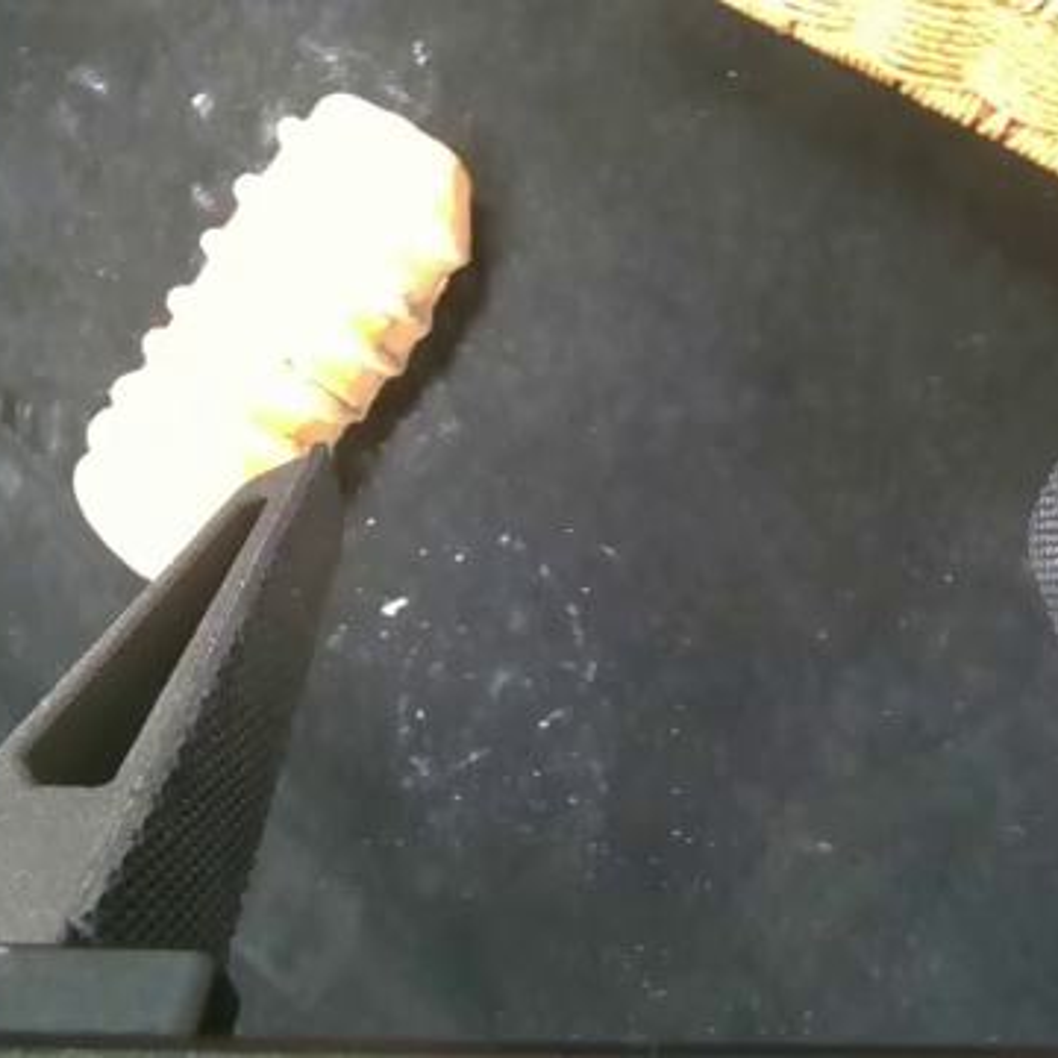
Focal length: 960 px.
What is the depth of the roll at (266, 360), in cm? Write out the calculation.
Physical size ≈ 15.1 cm
Opposite edges: (135, 568), (413, 128)
Apparent size = √((413 − 135)² + (568 − 128)²) = 520 px
Distance from the camera = focal length × physical size / apparent size = 960 × 15.1 / 520 = 27.9 cm
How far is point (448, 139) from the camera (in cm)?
28.0
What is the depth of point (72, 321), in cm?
31.2
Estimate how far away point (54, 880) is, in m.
0.071
